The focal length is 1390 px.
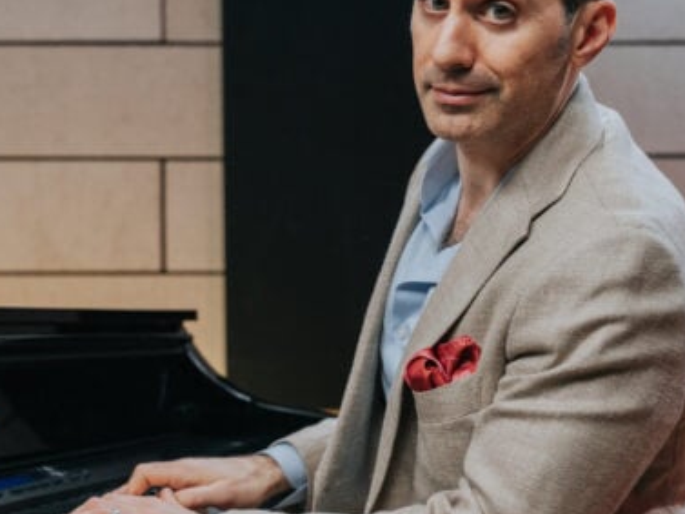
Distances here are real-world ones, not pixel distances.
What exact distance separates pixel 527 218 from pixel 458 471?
27 cm

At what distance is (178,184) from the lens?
13.1 feet

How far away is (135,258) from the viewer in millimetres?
3971

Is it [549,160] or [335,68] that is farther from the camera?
[335,68]

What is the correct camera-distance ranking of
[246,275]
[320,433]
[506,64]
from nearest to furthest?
[506,64]
[320,433]
[246,275]

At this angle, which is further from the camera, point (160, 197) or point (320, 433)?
point (160, 197)

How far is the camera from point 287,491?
1.81 metres

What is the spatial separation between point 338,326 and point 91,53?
1054 mm

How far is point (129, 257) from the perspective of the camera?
13.0ft

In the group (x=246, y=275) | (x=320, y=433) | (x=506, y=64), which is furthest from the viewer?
(x=246, y=275)

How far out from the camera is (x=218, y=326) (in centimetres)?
402

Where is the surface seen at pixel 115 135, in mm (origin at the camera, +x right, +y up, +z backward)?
(-652, 349, -3973)

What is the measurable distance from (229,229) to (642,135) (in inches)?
49.1

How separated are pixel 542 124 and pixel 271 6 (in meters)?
2.62

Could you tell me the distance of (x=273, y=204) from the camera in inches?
157

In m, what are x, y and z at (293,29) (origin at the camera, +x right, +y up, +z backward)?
(-0.14, 0.64, -4.01)

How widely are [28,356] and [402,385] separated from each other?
23.3 inches

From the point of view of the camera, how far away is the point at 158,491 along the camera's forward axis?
169 cm

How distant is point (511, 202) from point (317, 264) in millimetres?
2572

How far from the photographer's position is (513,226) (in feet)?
4.67

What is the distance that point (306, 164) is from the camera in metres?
4.02

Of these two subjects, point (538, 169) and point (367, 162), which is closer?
point (538, 169)

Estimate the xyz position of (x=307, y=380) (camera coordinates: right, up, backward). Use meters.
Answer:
(-0.10, -0.36, -4.00)
